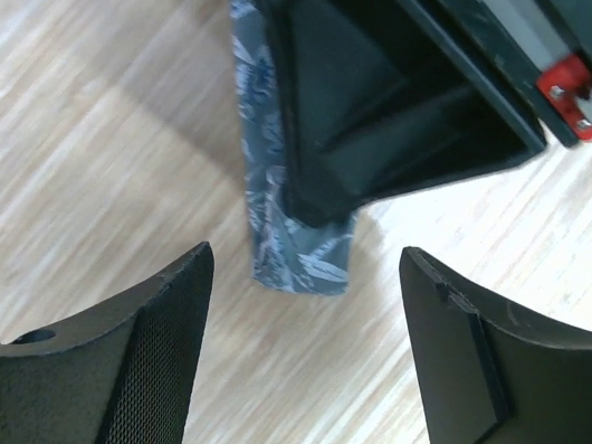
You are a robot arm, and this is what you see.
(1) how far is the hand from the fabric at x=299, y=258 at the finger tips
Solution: 0.9 cm in a straight line.
